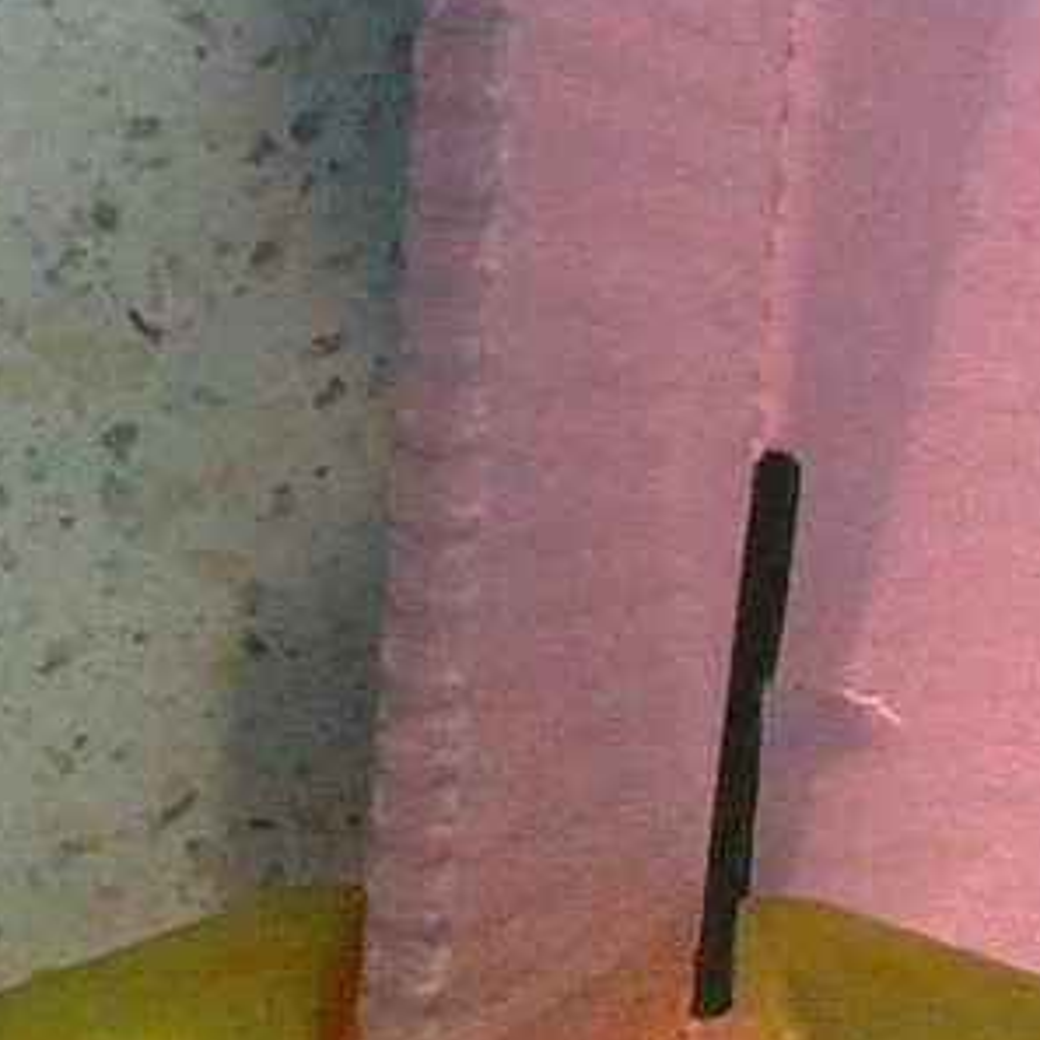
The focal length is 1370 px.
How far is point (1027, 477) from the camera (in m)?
0.101
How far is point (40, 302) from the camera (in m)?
0.089
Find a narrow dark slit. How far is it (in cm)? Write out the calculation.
Position in the image: (765, 569)
Edge pixels: (710, 1015), (780, 452)
Apparent size = sqrt((780 - 710)^2 + (1015 - 452)^2) = 567 px
True size: about 4.3 cm
Distance from the camera = focal length * true size / apparent size = 1370 * 4.3 / 567 = 10.4 cm
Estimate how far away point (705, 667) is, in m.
0.093
